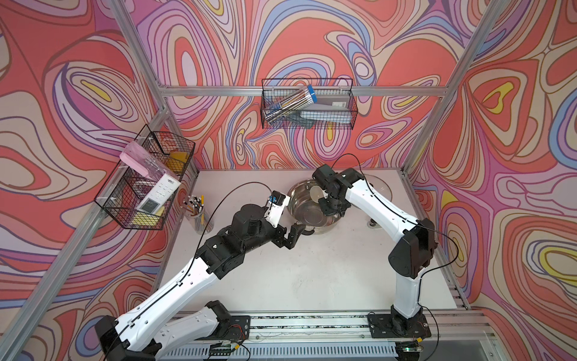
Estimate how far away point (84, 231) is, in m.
0.566
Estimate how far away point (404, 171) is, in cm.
125.8
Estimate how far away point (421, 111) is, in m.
1.006
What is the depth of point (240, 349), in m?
0.711
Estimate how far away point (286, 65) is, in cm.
86.4
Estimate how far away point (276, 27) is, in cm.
77.1
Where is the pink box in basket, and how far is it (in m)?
(140, 158), 0.720 m
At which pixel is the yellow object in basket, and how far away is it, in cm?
(176, 160), 79.1 cm
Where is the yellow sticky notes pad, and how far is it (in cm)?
(140, 219), 73.6 cm
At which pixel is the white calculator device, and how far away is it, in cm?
(164, 189), 69.4 cm
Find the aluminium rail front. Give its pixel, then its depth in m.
(477, 326), 0.772 m
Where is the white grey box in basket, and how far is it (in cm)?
(327, 108), 89.7 cm
